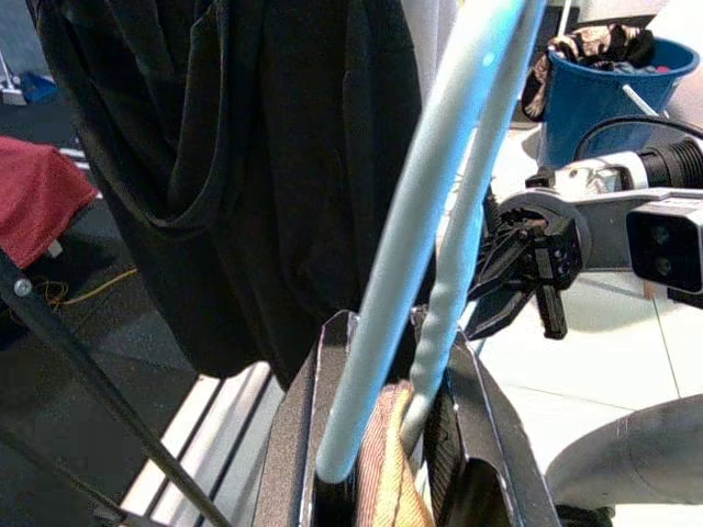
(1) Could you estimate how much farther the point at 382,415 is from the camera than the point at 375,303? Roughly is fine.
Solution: approximately 0.02 m
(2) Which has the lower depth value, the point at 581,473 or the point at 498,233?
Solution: the point at 498,233
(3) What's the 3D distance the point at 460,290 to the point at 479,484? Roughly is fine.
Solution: approximately 0.03 m
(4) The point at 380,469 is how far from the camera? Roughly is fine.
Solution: approximately 0.07 m
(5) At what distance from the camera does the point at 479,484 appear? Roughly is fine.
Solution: approximately 0.06 m
